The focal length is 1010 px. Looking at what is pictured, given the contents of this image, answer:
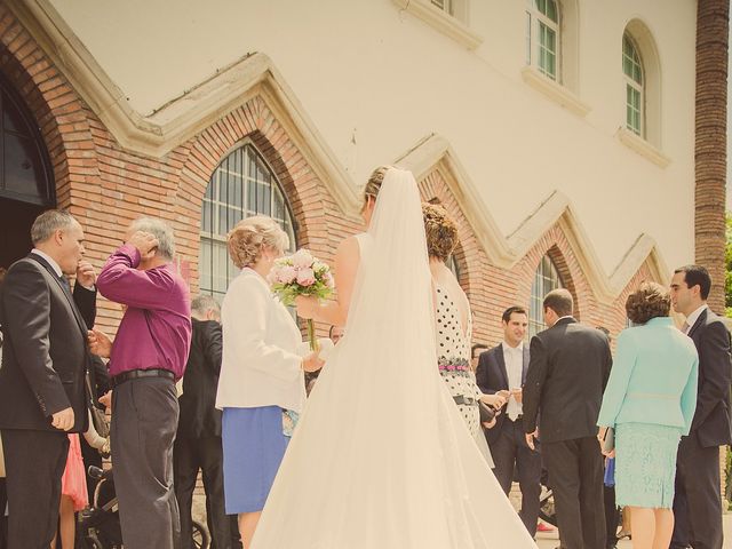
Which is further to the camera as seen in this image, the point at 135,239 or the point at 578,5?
the point at 578,5

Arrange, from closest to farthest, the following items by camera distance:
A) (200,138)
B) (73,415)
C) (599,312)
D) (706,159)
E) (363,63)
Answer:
(73,415) < (200,138) < (363,63) < (599,312) < (706,159)

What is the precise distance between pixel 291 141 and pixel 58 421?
21.8ft

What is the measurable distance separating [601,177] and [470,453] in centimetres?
1413

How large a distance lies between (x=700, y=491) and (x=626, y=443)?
0.77 m

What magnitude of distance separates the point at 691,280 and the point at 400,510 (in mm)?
4436

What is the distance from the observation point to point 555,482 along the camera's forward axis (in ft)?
27.1

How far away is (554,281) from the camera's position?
675 inches

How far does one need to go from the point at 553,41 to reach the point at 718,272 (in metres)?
6.21

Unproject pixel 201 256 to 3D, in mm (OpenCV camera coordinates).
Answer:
(-1777, -192, 10883)

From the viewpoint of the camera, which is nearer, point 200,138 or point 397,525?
point 397,525

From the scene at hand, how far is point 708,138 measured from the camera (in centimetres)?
2106

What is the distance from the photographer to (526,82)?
53.4 ft

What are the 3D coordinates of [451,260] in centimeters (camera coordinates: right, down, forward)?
(124, -21, 1467)

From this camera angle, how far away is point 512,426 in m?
9.88

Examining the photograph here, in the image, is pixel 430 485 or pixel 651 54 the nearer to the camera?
pixel 430 485

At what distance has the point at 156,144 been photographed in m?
9.92

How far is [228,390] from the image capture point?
239 inches

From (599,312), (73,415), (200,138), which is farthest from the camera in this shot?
(599,312)

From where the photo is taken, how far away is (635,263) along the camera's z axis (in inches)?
736

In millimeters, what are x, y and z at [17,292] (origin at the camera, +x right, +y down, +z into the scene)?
(-1968, 100, 5680)

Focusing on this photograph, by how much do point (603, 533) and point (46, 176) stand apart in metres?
5.93

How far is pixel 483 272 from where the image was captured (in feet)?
48.8
